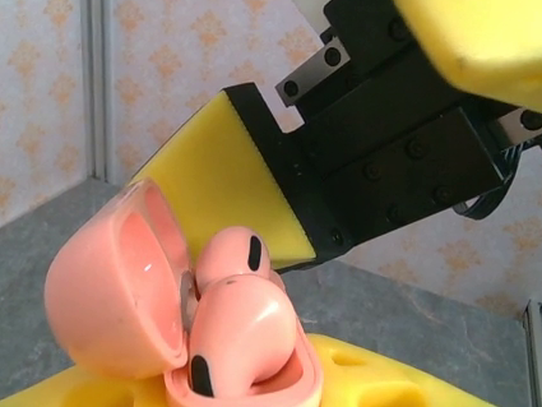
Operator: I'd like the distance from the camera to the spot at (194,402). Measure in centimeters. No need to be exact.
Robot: Roughly 6 cm
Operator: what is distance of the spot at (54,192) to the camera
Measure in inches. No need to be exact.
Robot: Roughly 32 in
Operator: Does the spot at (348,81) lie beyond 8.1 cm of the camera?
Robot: Yes
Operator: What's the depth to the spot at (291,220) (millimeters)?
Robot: Roughly 146 mm
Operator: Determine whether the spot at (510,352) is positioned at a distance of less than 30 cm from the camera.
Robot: No
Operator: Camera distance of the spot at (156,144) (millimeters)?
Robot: Roughly 847 mm
